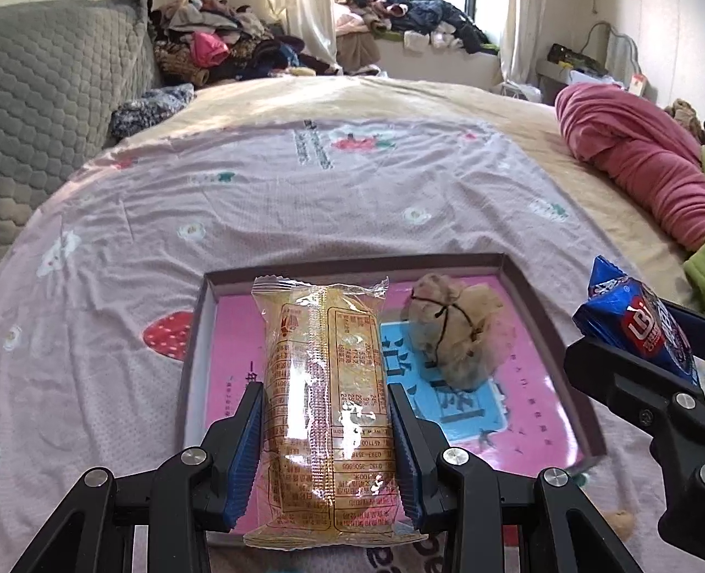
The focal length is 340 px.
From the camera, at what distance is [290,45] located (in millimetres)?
1592

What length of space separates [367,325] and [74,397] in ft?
0.912

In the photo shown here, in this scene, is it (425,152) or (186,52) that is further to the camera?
(186,52)

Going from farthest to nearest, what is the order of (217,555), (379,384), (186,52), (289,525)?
(186,52) > (217,555) > (379,384) > (289,525)

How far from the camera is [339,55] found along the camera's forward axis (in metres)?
1.994

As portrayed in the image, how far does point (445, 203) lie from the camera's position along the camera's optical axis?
0.430 m

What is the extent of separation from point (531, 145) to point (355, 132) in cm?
46.4

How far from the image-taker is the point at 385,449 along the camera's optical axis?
0.303 ft

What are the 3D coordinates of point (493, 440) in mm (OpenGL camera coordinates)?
(107, -113, -220)

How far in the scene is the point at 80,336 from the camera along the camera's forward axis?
0.258 meters

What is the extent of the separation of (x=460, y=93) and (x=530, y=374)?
124.9 centimetres

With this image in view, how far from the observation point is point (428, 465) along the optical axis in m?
0.075

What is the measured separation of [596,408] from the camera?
0.235 meters

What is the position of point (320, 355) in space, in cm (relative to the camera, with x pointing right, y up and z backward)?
(-1.0, -2.2, -10.7)

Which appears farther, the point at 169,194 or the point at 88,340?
the point at 169,194

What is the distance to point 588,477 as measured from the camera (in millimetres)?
191

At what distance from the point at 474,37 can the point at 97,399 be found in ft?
9.991
